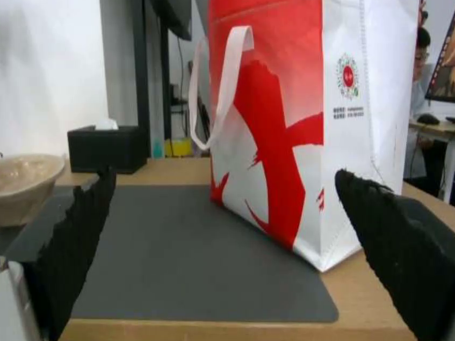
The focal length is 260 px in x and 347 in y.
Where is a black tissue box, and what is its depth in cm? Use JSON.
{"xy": [121, 148], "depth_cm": 74.2}
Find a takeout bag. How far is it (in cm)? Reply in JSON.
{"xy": [312, 58], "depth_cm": 32.1}
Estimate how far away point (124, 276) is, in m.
0.366
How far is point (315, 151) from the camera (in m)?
0.333
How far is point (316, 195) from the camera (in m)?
0.340
